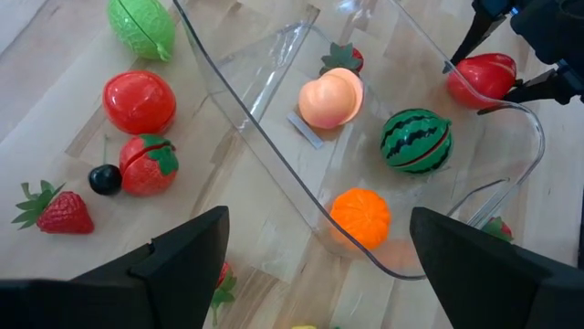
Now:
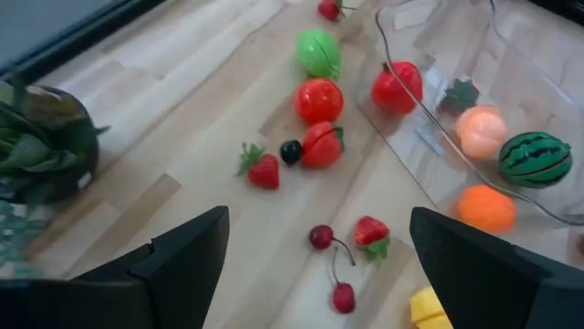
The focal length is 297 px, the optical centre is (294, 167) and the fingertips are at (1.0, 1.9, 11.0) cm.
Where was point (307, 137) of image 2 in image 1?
[122, 158]
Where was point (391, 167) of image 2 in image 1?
[252, 173]
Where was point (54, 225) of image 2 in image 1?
out of view
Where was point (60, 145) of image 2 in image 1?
out of view
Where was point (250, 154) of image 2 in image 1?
[40, 197]
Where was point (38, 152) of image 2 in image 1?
out of view
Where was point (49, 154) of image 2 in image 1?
out of view
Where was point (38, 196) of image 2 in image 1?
out of view
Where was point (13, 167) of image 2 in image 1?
out of view
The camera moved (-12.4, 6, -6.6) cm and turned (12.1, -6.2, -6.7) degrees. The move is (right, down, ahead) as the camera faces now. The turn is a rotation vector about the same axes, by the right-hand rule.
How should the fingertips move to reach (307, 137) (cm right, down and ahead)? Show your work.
In image 1: (122, 158)
Lens distortion: small
With the camera's turn undone = (122, 158) rotated by (-12.1, 6.2, 6.7) degrees = (160, 203)
Shift in x = 160 - 307 = -147 px
Pixels from centre = 160 - 294 = -134 px
Depth = (focal length · move right - pixels from centre · move ahead) / shift = (297 · (-12.4) - (-134) · (-6.6)) / (-147) = (-3682.8 - 884.4) / (-147) = -4567.2 / (-147) = 31.1 cm
Right of the camera = (x - centre x) · depth / focal length = (307 - 294) · 31.1 / 297 = 1.4 cm
Down from the camera = (y - centre y) · depth / focal length = (137 - 167) · 31.1 / 297 = -3.1 cm
From the fingertips = (right, down, depth) - fingertips = (1.4, -3.1, 31.1) - (1.0, 1.9, 11.0) = (0.4, -5.0, 20.1) cm
Would the fingertips close on that exact spot? no
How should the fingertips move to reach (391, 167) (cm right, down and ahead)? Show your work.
In image 1: (252, 173)
Lens distortion: small
With the camera's turn undone = (252, 173) rotated by (-12.1, 6.2, 6.7) degrees = (280, 233)
Shift in x = 280 - 391 = -111 px
Pixels from centre = 280 - 294 = -14 px
Depth = (focal length · move right - pixels from centre · move ahead) / shift = (297 · (-12.4) - (-14) · (-6.6)) / (-111) = (-3682.8 - 92.4) / (-111) = -3775.2 / (-111) = 34.0 cm
Right of the camera = (x - centre x) · depth / focal length = (391 - 294) · 34.0 / 297 = 11.1 cm
Down from the camera = (y - centre y) · depth / focal length = (167 - 167) · 34.0 / 297 = 0.0 cm
From the fingertips = (right, down, depth) - fingertips = (11.1, 0.0, 34.0) - (1.0, 1.9, 11.0) = (10.1, -1.9, 23.0) cm
Would the fingertips close on that exact spot? no
